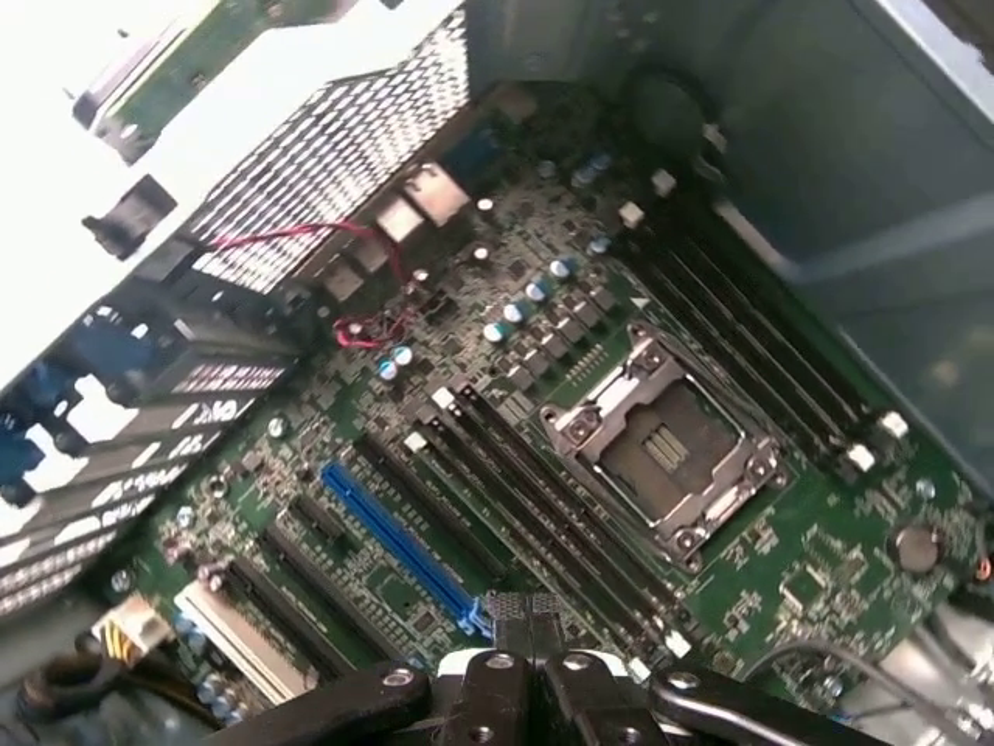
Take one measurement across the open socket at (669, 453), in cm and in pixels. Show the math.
Actual size: about 8.5 cm
Edge pixels: (599, 383), (731, 515)
Apparent size = sqrt((731 - 599)^2 + (515 - 383)^2) = 187 px
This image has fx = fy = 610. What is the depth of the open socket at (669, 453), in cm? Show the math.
Distance from the camera = focal length * actual size / apparent size = 610 * 8.5 / 187 = 27.7 cm
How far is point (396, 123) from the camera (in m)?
0.21
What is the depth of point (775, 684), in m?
0.28
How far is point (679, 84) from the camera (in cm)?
22.6
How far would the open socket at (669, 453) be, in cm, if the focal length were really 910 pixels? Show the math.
Distance from the camera = focal length * actual size / apparent size = 910 * 8.5 / 187 = 41.4 cm
